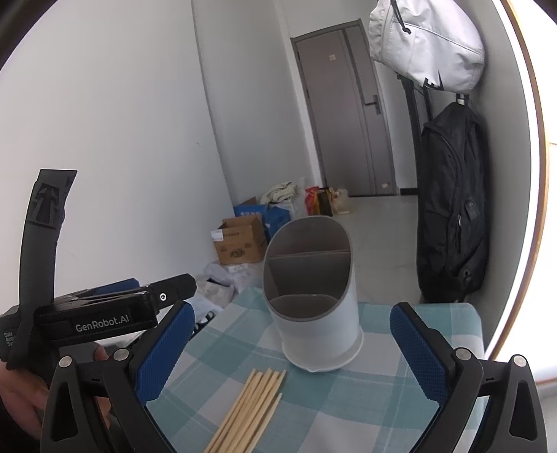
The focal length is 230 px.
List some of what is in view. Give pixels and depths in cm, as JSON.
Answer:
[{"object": "chopsticks", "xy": [244, 412], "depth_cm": 21.5}, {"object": "holder", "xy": [314, 298], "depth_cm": 24.8}]

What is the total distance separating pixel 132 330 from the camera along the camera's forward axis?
0.102 meters

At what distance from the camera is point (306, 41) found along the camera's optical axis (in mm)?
2050

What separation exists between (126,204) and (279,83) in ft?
6.203

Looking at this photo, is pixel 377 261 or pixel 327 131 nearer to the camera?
pixel 377 261

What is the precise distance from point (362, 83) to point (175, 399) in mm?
2669

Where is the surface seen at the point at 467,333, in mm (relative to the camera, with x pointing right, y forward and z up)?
(262, 223, -149)

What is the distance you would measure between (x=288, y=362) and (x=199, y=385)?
135 millimetres

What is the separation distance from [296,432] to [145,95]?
4.519ft

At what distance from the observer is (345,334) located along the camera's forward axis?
24.5cm

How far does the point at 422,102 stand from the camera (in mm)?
938

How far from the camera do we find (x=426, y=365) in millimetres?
62

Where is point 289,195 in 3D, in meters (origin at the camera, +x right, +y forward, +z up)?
(0.072, 1.578, 0.212)

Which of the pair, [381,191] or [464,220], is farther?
[381,191]

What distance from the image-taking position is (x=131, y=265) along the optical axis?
36.58 inches

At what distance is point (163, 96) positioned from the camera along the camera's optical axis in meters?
1.025

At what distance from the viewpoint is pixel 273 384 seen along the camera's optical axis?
252mm

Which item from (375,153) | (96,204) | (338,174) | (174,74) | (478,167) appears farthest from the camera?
(338,174)
